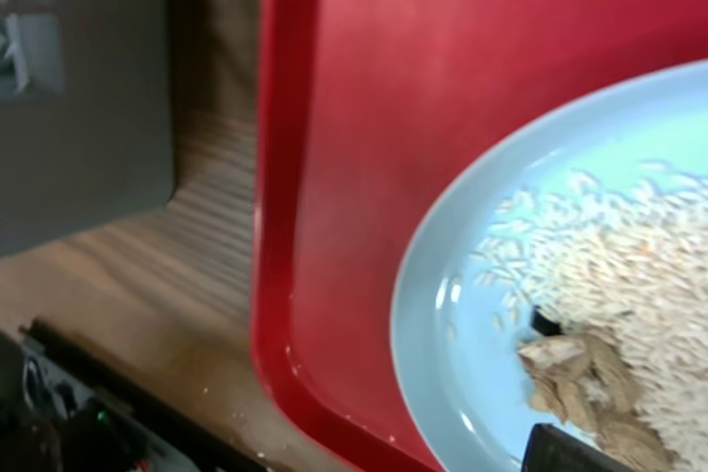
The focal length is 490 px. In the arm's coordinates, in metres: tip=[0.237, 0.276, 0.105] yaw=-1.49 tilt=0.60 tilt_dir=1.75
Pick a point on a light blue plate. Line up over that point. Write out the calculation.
Light blue plate: at (681, 118)
Going straight down, the gripper lands at: (461, 251)
Gap right in the image ~ 0.048 m
Gap up in the image ~ 0.052 m
Image right, in the arm's axes = (cos(yaw), sin(yaw)) = (cos(-1.49), sin(-1.49)) = (0.081, -0.997)
Image up, in the arm's axes = (-sin(yaw), cos(yaw)) = (0.997, 0.081)
Move = gap right * image right + gap up * image up = 0.048 * (0.081, -0.997) + 0.052 * (0.997, 0.081) = (0.056, -0.044) m
Goal = tip + move = (0.237, 0.276) + (0.056, -0.044) = (0.293, 0.232) m
Distance to move = sqrt(0.056**2 + (-0.044)**2) = 0.071 m
Lined up already (within 0.02 m)? 0.071 >= 0.02, so no
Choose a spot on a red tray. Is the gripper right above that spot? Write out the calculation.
Red tray: at (404, 81)
Going straight down, the gripper lands at: (461, 251)
Gap right in the image ~ -0.032 m
Gap up in the image ~ 0.054 m
Image right, in the arm's axes = (cos(yaw), sin(yaw)) = (cos(-1.49), sin(-1.49)) = (0.081, -0.997)
Image up, in the arm's axes = (-sin(yaw), cos(yaw)) = (0.997, 0.081)
Move = gap right * image right + gap up * image up = -0.032 * (0.081, -0.997) + 0.054 * (0.997, 0.081) = (0.051, 0.036) m
Goal = tip + move = (0.237, 0.276) + (0.051, 0.036) = (0.288, 0.312) m
Distance to move = sqrt(0.051**2 + 0.036**2) = 0.062 m
Lined up (within 0.02 m)? 0.062 >= 0.02, so no
